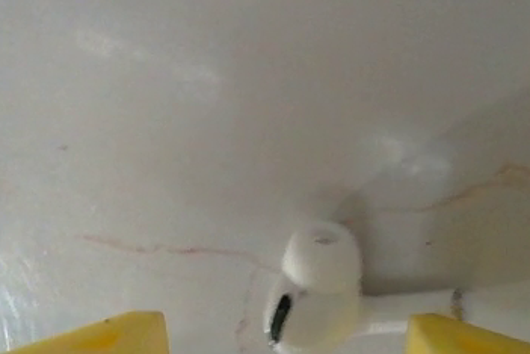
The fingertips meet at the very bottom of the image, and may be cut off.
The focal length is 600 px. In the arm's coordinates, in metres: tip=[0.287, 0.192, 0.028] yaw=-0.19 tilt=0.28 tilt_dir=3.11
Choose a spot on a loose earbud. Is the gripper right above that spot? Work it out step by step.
Loose earbud: pixel (311, 295)
Going straight down, the gripper lands at: (286, 339)
Error right in the image: about 0.003 m
Error up in the image: about 0.008 m
Image right, in the arm's axes = (cos(yaw), sin(yaw)) = (cos(-0.19), sin(-0.19)) = (0.982, -0.189)
Image up, in the arm's axes = (-sin(yaw), cos(yaw)) = (0.189, 0.982)
Move = error right * image right + error up * image up = 0.003 * (0.982, -0.189) + 0.008 * (0.189, 0.982) = (0.004, 0.007) m
Target = tip + move = (0.287, 0.192) + (0.004, 0.007) = (0.291, 0.199) m
Length of the move = sqrt(0.004^2 + 0.007^2) = 0.008 m
Lined up (within 0.02 m)? 0.008 < 0.02, so yes
